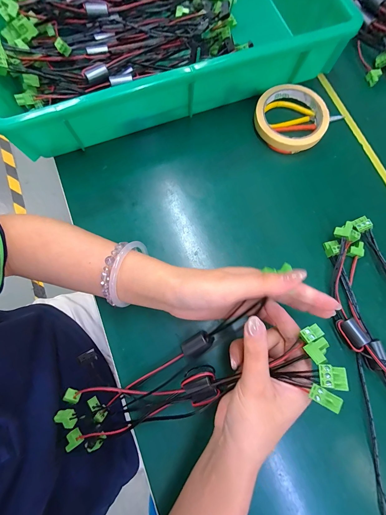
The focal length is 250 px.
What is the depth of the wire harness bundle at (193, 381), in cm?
23.9
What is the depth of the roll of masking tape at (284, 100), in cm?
32.9
